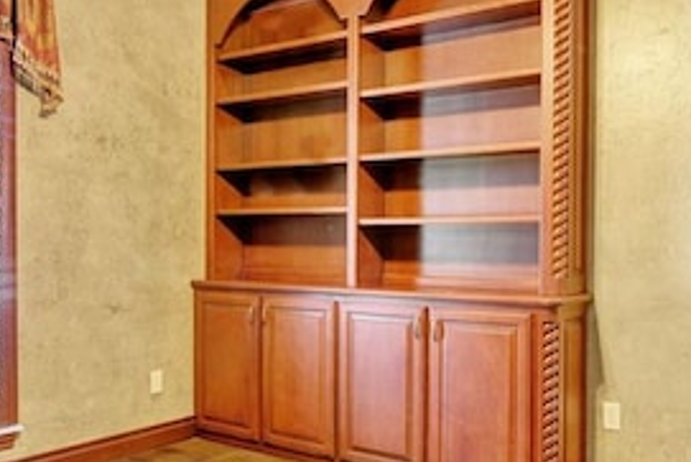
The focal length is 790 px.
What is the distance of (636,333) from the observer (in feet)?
11.2

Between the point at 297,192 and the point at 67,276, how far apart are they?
53.5 inches

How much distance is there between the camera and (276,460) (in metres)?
4.02

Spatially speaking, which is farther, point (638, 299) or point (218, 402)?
point (218, 402)

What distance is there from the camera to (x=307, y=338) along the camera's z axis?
157 inches

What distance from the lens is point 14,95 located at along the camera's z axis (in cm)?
351

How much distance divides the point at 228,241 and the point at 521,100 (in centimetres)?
186

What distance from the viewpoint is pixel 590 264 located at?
11.5 feet

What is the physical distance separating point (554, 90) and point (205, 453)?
2.53m

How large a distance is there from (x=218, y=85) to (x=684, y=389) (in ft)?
9.43

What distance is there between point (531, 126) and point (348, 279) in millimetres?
1141

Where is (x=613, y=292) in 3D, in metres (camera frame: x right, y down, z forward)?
(1.17, 0.27, 3.46)

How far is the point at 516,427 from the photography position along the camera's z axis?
10.7 ft

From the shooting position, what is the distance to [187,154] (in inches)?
173

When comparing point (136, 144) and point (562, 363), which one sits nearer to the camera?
point (562, 363)

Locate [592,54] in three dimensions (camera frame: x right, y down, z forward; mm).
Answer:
(1082, -767, 3497)

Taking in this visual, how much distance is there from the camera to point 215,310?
4.37m

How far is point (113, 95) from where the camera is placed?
398 cm

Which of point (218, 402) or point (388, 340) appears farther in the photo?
point (218, 402)

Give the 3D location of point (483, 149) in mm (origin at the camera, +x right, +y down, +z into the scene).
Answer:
(609, -358, 3524)

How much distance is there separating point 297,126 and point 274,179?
346mm
